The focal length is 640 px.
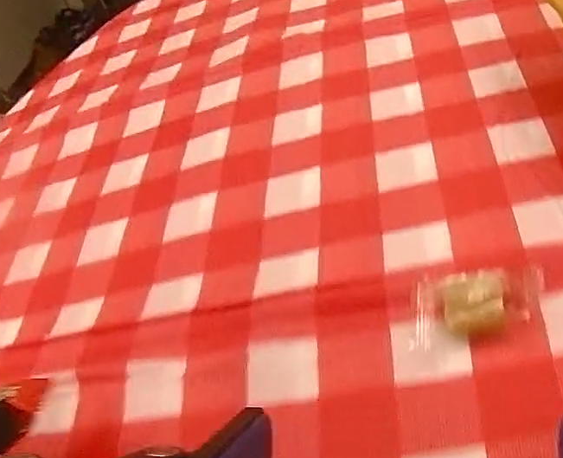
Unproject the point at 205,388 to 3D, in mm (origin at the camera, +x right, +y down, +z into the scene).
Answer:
(-31, 61, 246)

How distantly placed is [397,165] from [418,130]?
0.089 feet

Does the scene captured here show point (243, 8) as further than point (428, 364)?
Yes

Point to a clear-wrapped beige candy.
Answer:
(474, 303)

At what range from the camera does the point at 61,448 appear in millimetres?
252

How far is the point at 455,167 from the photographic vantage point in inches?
11.27

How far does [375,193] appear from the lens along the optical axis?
29.2 cm

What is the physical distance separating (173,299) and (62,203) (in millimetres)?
143

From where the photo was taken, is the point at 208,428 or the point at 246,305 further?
the point at 246,305

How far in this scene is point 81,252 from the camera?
1.134 feet

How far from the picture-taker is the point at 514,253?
0.238 m

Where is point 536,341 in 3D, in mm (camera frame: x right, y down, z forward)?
(87, 39, 208)

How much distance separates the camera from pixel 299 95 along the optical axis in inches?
14.81

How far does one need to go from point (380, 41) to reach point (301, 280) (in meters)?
0.189

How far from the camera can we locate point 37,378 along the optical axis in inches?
10.56

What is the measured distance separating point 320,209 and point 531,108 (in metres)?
0.115

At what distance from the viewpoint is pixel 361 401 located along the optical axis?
8.60 inches

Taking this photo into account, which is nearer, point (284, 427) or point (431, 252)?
point (284, 427)
